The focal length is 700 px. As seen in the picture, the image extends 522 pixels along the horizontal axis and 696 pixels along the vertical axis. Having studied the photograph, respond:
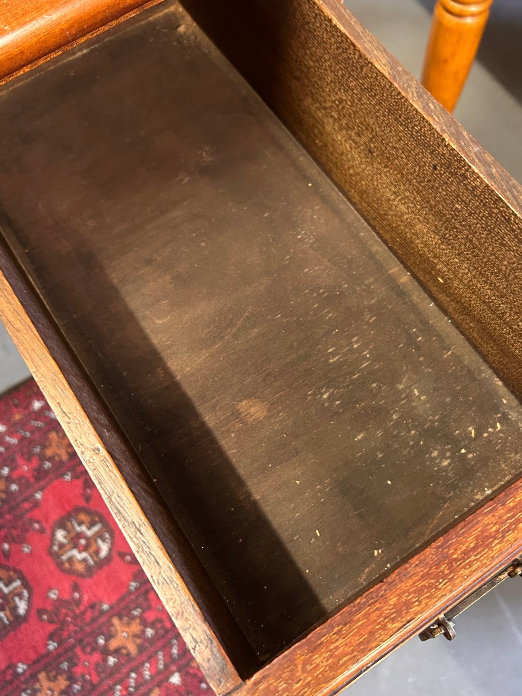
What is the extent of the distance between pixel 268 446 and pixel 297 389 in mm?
64

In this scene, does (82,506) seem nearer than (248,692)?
No

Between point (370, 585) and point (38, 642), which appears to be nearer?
point (370, 585)

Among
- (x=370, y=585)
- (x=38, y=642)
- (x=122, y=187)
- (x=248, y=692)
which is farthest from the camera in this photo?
(x=38, y=642)

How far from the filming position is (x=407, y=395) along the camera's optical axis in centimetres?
69

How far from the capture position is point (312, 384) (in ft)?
2.31

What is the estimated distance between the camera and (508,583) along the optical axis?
3.26 feet

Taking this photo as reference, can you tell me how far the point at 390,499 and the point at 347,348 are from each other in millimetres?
160

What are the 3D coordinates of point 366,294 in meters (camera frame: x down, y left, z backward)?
(-0.06, -0.11, -0.74)

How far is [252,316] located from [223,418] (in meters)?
0.12

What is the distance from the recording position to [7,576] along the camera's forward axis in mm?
1053

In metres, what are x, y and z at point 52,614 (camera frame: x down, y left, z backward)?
(0.38, 0.30, -1.03)

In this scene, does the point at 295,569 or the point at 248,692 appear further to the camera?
the point at 295,569

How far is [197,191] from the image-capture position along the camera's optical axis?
0.80 meters

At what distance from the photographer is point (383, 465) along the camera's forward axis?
665 mm

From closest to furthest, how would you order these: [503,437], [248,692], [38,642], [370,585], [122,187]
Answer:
[248,692], [370,585], [503,437], [122,187], [38,642]

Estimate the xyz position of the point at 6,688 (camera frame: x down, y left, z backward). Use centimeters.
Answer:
(47, 35, -99)

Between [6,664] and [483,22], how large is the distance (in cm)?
114

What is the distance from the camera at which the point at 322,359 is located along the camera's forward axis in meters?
0.72

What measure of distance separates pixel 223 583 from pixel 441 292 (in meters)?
0.36

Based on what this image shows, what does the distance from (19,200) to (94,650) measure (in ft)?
2.05

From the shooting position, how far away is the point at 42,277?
2.50ft

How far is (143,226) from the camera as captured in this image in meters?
0.79
